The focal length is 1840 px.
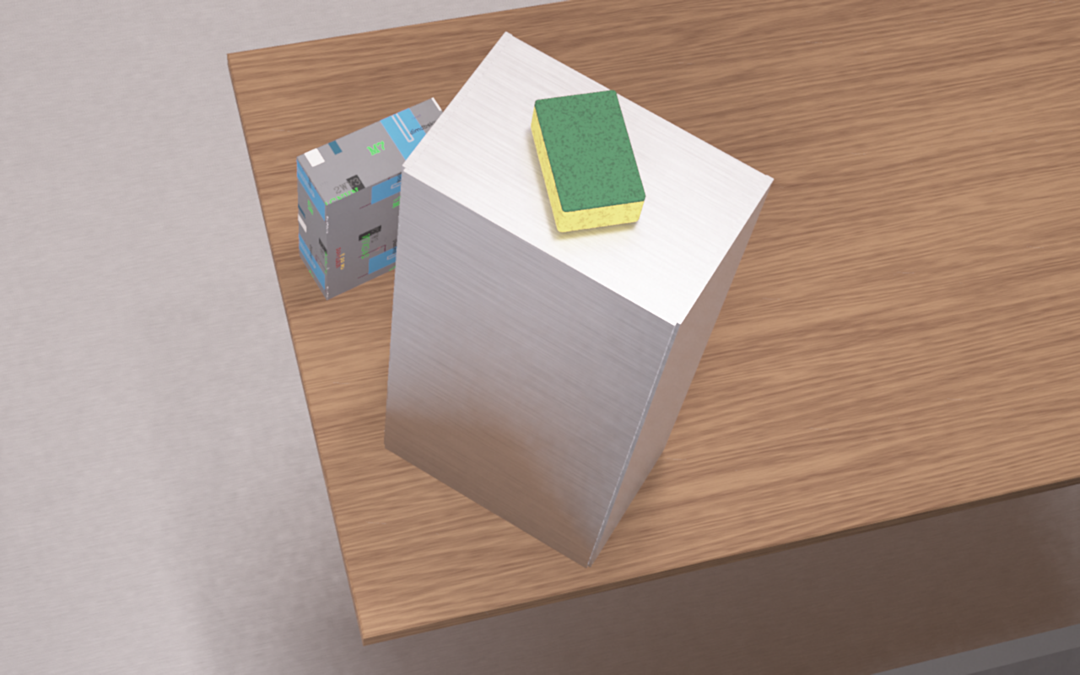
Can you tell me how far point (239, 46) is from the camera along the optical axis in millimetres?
3190

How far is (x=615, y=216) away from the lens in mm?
1489

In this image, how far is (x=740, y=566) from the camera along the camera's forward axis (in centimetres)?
284.5

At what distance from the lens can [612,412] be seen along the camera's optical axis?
164.5 cm

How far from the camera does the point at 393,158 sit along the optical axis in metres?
1.931

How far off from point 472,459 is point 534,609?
0.925 m

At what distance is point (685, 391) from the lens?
1.879 m

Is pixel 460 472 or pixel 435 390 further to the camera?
pixel 460 472

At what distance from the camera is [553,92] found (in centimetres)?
155.7

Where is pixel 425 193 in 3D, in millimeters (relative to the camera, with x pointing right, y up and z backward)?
(-94, 119, -1516)

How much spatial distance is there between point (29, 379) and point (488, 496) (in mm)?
1179

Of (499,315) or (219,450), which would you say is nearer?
(499,315)

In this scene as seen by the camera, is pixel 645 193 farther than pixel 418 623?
No

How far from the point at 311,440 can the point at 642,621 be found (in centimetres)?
58.5

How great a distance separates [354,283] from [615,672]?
928 mm

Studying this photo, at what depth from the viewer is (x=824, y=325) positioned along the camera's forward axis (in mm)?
2135

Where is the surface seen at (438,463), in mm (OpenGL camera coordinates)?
(-109, -135, -1960)

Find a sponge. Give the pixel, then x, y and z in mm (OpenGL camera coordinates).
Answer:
(587, 160), at (39, 143, -1484)
